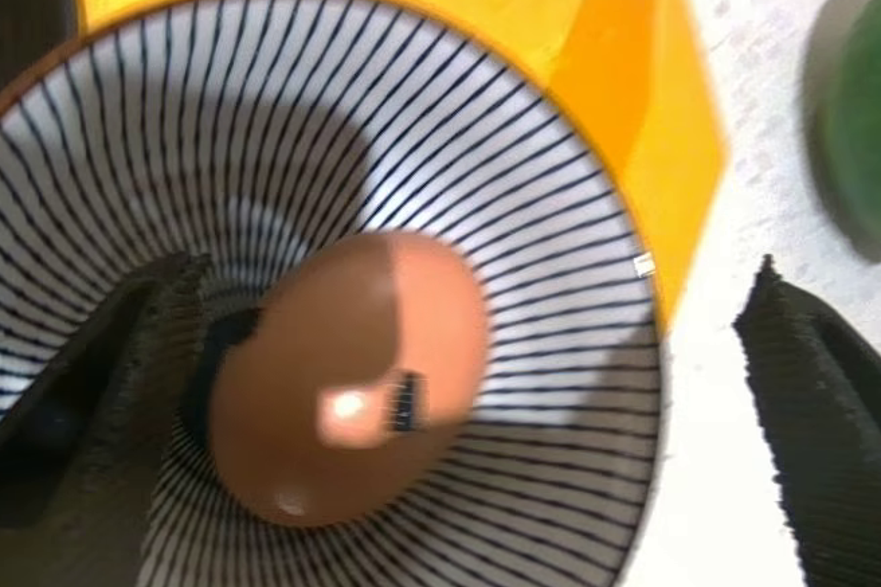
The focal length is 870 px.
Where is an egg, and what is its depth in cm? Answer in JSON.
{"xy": [347, 378], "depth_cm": 13.6}
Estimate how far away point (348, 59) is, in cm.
13.0
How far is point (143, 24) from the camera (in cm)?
10.8
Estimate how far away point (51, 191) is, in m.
0.115
